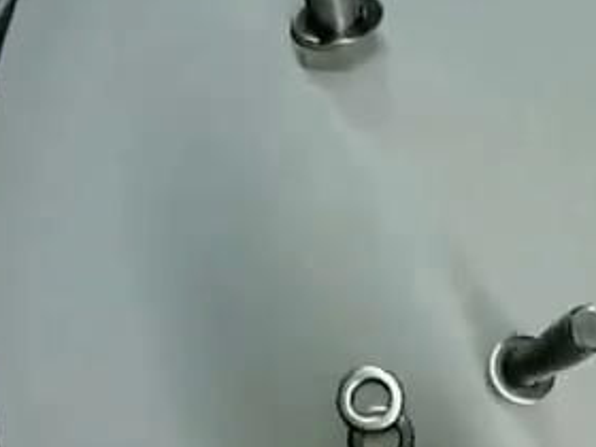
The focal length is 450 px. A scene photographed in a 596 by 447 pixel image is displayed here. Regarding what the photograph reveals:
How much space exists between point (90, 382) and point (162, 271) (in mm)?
49

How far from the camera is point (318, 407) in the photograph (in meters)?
0.122

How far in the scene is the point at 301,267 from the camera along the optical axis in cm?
14.2

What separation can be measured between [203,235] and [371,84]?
0.083 meters

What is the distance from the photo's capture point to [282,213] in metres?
0.152

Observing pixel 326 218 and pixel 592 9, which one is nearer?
pixel 326 218

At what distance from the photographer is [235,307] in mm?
142

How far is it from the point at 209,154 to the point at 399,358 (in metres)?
0.104

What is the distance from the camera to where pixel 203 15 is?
21.9 centimetres

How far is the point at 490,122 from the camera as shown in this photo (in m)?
0.149

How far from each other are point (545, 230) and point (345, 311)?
68mm

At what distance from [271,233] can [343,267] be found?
0.091 ft

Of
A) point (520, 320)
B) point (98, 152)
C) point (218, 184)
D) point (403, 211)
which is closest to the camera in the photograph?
point (520, 320)

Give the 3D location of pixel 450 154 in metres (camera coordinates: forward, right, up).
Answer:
(0.147, 0.050, 0.025)

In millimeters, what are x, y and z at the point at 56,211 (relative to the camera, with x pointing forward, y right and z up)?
(187, -112, 12)

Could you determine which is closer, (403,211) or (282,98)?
(403,211)

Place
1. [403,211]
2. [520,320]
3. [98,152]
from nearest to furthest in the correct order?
[520,320] < [403,211] < [98,152]

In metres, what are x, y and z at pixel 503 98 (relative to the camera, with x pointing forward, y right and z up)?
(0.152, 0.072, 0.050)

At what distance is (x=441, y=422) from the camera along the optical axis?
0.111 metres

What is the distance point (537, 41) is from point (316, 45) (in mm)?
91

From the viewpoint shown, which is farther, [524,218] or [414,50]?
[414,50]

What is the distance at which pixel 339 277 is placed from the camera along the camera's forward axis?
0.137 metres

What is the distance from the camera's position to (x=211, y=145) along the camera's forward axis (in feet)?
0.571
